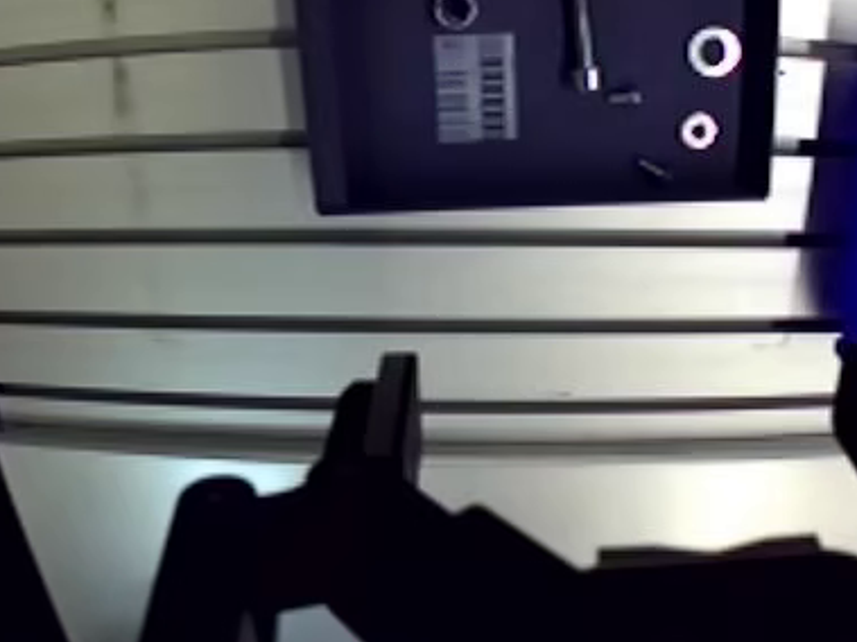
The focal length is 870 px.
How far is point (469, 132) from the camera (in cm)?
40.0
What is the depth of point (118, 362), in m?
0.46
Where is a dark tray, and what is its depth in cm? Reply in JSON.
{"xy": [455, 125], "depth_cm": 39.8}
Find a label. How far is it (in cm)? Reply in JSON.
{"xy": [471, 57], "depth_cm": 38.5}
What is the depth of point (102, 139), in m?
0.41
